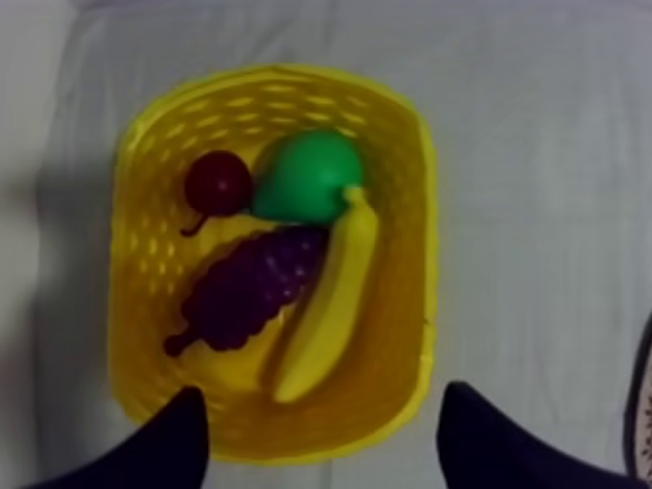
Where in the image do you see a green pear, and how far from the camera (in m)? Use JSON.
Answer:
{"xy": [311, 176], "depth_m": 0.336}

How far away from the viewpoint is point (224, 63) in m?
0.416

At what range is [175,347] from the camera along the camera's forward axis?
337 mm

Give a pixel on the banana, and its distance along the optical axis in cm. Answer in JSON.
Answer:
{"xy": [324, 306], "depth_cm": 33.6}

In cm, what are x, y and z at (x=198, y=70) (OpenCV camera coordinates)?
(-11.2, -15.4, 41.8)

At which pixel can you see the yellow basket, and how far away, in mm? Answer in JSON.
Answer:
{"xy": [266, 81], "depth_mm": 304}

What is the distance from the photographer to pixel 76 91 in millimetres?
430

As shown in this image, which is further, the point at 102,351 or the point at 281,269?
the point at 102,351

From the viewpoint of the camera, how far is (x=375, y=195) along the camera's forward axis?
0.346 m

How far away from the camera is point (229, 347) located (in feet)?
1.115

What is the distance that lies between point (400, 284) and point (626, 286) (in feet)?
0.701

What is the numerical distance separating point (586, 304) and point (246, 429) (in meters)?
0.281

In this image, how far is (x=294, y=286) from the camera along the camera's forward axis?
1.108 feet

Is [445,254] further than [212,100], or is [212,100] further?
[445,254]

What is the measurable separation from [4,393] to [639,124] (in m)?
0.601

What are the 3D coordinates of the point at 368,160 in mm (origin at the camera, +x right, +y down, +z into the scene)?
(29, -57, 342)

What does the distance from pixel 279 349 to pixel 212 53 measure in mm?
261

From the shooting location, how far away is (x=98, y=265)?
41.5cm

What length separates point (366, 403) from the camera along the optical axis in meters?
0.306

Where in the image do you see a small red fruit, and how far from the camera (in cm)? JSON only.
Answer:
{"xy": [216, 184], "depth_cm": 34.2}
